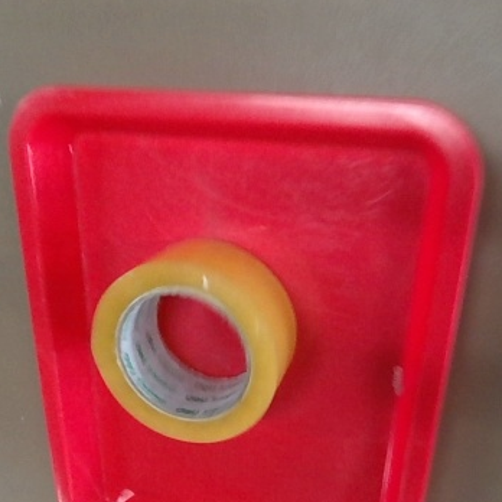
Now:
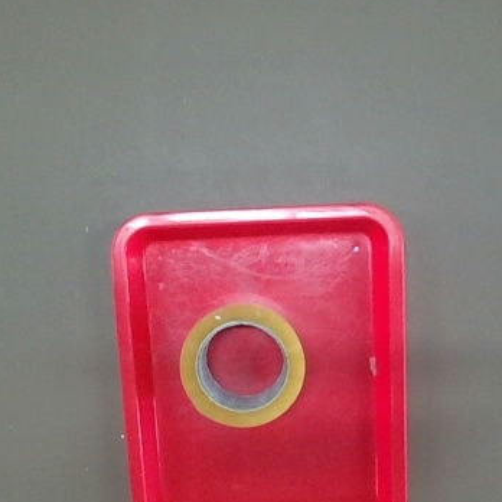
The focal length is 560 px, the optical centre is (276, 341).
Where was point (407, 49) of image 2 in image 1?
out of view
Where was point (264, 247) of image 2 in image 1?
[248, 160]
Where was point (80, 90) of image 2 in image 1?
out of view
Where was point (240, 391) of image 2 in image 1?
[199, 371]
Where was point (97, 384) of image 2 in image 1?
[24, 321]
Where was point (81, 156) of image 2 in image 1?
out of view
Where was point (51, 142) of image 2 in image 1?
out of view
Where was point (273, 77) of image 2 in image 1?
out of view
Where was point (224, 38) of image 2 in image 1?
out of view
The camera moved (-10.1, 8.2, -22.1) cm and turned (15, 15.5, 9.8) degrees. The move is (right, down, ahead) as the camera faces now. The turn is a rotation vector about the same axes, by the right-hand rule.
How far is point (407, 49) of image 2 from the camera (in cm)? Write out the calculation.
Same point in image 1: out of view, so can't triangulate
Estimated depth ≈ 51.1 cm
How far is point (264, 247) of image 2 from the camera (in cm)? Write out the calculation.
Same point in image 1: (248, 160)
Lens distortion: small
With the camera's turn undone = (248, 160) rotated by (-15, -15.5, -9.8) degrees = (76, 328)
Disparity in x = 76 - 264 = -188 px
Pixels from centre = 76 - 276 = -200 px
Depth = (focal length × move right - pixels from centre × move ahead) / disparity = (560 × (-10.1) - (-200) × (-22.1)) / (-188) = (-5656 - 4420) / (-188) = -10076 / (-188) = 53.6 cm
